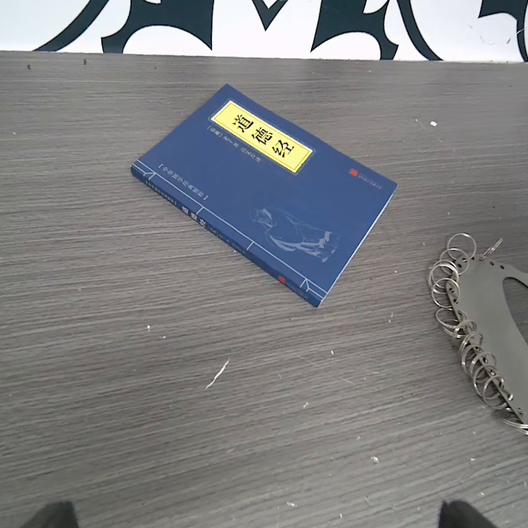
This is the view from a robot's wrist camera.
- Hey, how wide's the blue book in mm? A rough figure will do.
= 185
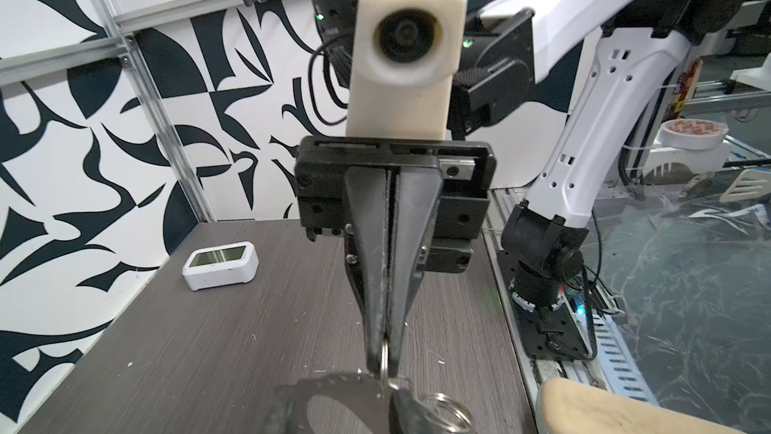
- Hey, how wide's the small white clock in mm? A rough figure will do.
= 81
